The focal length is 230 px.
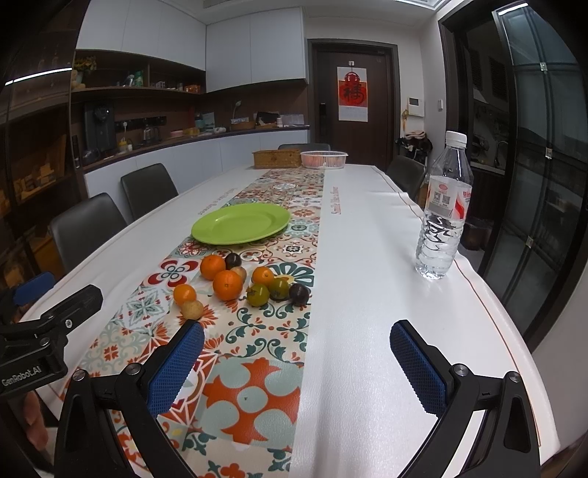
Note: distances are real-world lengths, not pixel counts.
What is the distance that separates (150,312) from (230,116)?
2.51 meters

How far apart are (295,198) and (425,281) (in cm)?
46.5

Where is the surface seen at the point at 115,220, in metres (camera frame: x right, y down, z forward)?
(-0.840, -0.151, 0.787)

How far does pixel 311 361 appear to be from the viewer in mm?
212

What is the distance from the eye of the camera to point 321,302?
288mm

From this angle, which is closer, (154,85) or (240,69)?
(154,85)

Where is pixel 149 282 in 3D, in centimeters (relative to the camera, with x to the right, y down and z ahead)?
(-25.5, 5.1, 32.8)

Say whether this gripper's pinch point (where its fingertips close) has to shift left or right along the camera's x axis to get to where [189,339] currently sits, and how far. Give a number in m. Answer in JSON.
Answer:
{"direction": "left", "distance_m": 0.052}

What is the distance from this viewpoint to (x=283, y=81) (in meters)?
1.72

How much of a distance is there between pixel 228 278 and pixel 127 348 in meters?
0.17

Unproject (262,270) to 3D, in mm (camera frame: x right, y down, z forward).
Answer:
(-48, 23, 304)

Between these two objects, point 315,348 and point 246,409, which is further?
point 315,348

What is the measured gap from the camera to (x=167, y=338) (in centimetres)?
23.0

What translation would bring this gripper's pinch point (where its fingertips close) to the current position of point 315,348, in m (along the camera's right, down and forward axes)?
(0.017, 0.065, 0.096)

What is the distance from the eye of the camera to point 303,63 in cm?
154.5

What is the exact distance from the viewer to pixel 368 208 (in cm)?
59.0

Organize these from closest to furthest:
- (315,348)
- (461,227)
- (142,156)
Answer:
(315,348) < (461,227) < (142,156)

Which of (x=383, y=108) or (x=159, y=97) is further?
(x=383, y=108)

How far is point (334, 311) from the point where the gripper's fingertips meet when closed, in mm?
154

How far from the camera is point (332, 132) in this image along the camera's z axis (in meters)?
2.29

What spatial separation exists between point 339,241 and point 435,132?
209.5cm

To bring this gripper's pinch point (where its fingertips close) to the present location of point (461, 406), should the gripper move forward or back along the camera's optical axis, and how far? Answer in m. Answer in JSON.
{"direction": "back", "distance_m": 0.086}

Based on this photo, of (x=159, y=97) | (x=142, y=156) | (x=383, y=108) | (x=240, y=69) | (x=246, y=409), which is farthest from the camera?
(x=383, y=108)

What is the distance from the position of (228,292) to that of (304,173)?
88.0cm

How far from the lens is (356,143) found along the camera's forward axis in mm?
2316

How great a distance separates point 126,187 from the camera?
3.049ft
